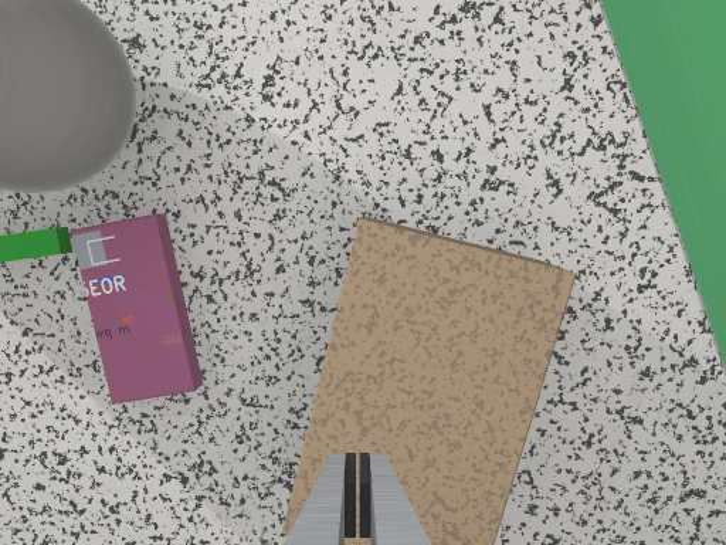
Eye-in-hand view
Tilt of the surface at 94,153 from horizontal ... 83 degrees
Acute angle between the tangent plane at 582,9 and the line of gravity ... 90 degrees
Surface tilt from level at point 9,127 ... 37 degrees
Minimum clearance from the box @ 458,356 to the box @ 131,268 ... 0.05 m
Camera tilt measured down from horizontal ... 82 degrees
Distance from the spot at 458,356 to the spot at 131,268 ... 0.12 m
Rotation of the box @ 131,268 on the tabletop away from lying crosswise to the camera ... 80 degrees
